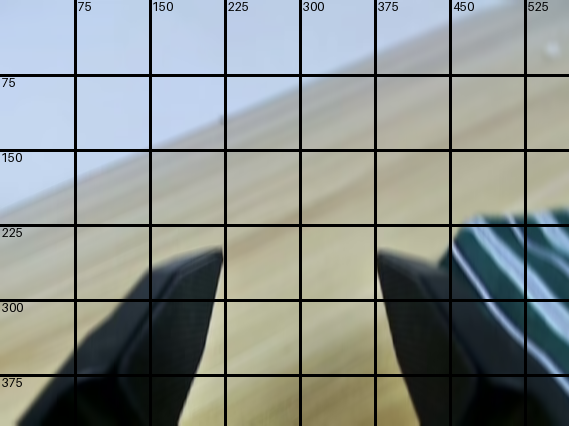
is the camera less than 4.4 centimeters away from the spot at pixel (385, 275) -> no
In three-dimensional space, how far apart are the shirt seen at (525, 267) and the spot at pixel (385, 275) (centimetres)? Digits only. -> 14.3
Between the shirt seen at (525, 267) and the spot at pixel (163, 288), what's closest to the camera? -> spot at pixel (163, 288)
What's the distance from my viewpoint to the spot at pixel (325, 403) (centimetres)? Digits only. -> 14.6
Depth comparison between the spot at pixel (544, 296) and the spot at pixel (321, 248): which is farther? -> spot at pixel (321, 248)
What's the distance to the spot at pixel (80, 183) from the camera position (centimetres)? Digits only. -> 61.6
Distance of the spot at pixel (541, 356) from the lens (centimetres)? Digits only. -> 13.5
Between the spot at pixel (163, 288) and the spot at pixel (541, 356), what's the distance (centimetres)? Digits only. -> 18.1
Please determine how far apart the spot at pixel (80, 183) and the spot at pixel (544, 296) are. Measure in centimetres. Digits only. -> 79.0
